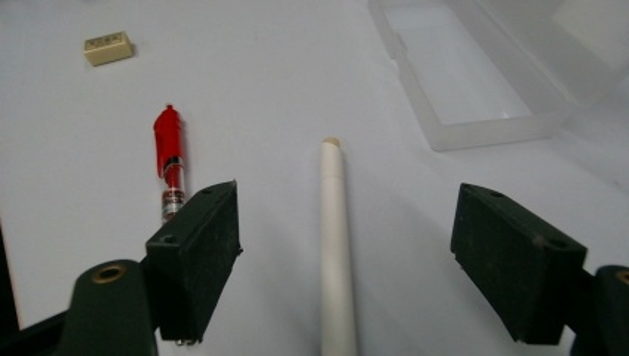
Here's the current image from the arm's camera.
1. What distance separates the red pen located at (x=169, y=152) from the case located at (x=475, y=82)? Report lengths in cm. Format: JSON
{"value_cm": 19.9}
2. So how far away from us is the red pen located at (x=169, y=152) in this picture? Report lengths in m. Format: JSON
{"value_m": 0.181}
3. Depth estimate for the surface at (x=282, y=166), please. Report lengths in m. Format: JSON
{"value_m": 0.181}
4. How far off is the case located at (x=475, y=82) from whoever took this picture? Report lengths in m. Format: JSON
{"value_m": 0.216}
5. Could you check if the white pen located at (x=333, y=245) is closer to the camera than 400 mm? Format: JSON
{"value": true}
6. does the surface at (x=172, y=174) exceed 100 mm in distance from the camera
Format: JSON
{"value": true}
